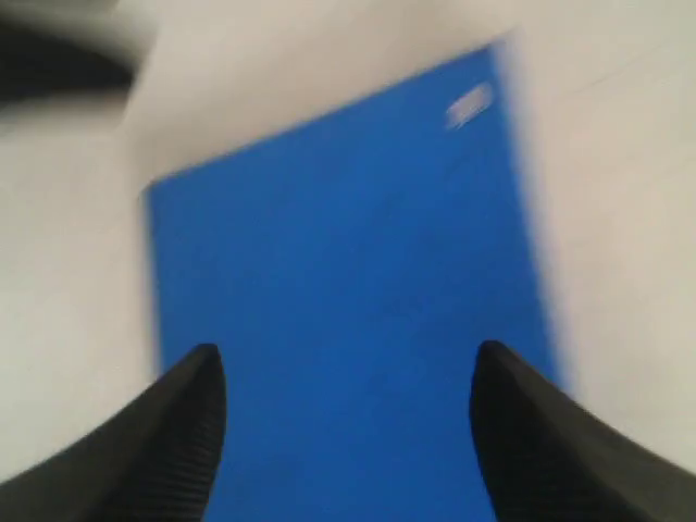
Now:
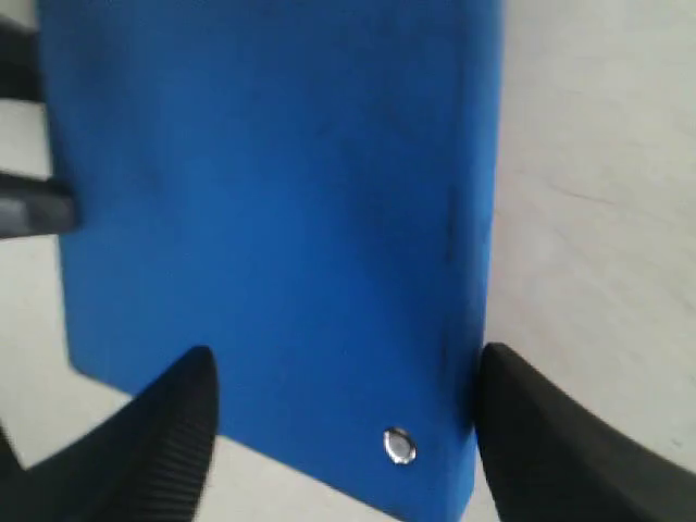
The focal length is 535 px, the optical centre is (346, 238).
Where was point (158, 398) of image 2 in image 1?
on the gripper
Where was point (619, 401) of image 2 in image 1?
out of view
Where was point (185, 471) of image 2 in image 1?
on the gripper
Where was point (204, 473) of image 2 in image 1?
on the gripper
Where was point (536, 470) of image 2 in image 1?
on the gripper
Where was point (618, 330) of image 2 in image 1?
out of view
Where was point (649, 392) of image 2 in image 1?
out of view
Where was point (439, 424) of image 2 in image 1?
out of view
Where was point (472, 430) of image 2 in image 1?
on the gripper
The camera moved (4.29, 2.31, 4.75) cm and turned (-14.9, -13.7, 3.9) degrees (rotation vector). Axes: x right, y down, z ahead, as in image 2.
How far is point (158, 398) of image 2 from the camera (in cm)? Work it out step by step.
Same point in image 1: it moves with the camera, so can't triangulate
Depth by eye ≈ 9.2 cm
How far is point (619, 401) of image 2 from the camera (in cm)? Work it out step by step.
Same point in image 1: out of view, so can't triangulate
Depth by eye ≈ 13.0 cm
